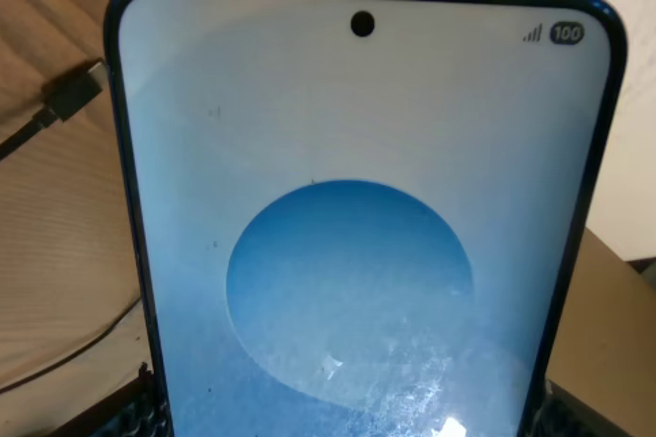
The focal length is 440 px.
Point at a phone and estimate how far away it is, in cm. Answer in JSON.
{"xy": [362, 138], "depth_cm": 7.1}
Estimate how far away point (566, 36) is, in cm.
6.4
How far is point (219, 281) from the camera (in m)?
0.080
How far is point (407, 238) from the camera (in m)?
0.076
